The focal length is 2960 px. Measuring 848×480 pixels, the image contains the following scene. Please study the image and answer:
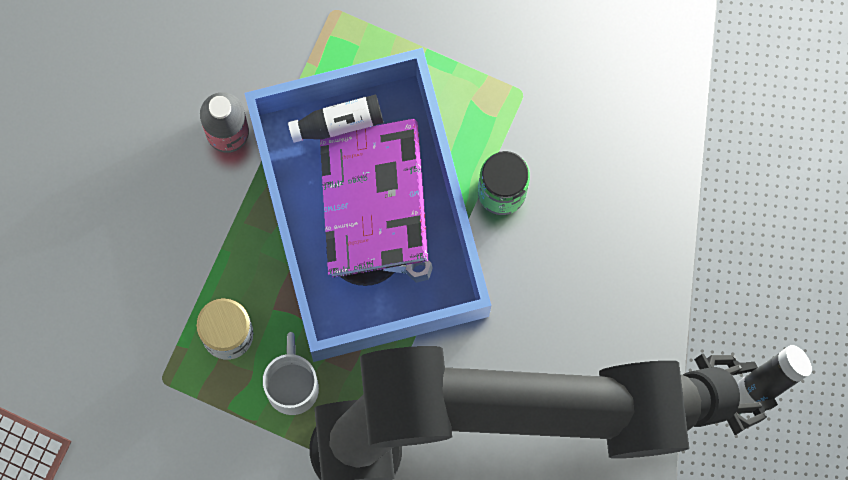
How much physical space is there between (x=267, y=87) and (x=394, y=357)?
776 mm

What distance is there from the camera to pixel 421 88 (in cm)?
425.4

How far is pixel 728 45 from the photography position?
5.191 metres

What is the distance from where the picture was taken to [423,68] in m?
4.183

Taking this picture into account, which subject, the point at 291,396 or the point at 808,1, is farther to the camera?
the point at 808,1

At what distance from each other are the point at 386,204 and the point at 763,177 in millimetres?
1185

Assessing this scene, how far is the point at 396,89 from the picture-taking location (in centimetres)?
429.8

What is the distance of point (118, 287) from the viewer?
4254 millimetres

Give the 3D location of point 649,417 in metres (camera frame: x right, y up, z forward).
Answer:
(0.275, -0.217, 3.618)

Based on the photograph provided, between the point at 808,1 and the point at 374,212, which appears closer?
the point at 374,212

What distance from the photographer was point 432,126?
4.224 metres

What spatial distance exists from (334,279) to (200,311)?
19.8cm

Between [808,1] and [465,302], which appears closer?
[465,302]

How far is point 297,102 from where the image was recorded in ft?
14.013

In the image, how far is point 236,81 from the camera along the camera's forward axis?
14.115 feet

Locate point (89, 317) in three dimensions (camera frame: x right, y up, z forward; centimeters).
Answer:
(-48.0, -11.1, 424.7)

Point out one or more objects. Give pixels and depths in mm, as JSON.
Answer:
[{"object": "book", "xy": [373, 199], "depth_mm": 4170}, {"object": "jar", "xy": [503, 183], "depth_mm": 4133}]

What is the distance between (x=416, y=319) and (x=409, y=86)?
14.77 inches
